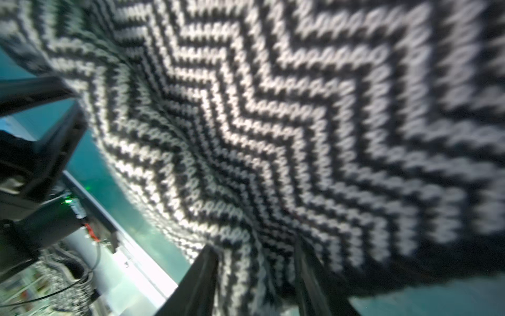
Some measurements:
Operator: Gripper pointing at the scarf @ (x=272, y=123) with under 0.027 m of offset from its axis?
Robot: no
Operator: How far should the end effector advance along its axis to be level with the scarf @ (x=272, y=123)?
Robot: around 0.015 m
